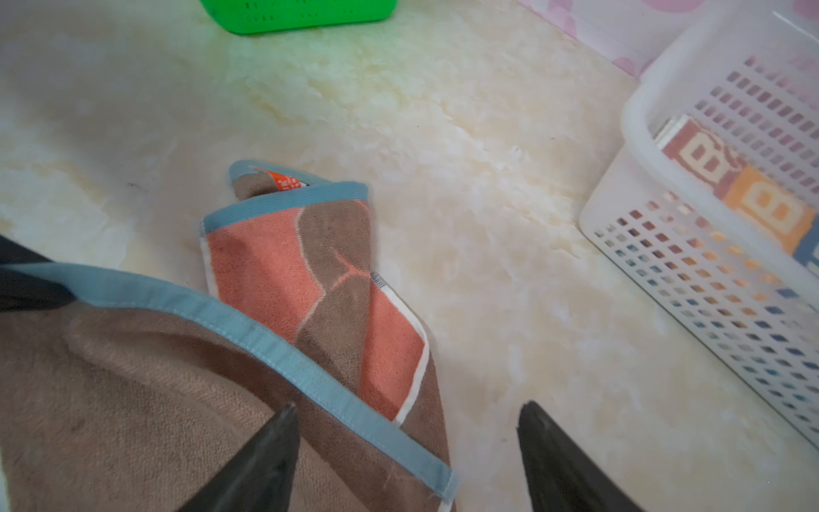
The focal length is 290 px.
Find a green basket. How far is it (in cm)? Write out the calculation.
Position in the image: (237, 24)
Endpoints: (212, 17), (386, 17)
Size in pixels = 386 − 212 = 174 px
Actual size ≈ 17.3 cm
Distance from the camera = focal length × actual size / size in pixels = 290 × 17.3 / 174 = 28.8 cm
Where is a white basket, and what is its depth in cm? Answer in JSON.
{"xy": [735, 75], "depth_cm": 27.3}
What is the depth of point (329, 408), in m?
0.156
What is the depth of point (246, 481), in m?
0.066
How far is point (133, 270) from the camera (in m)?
0.197
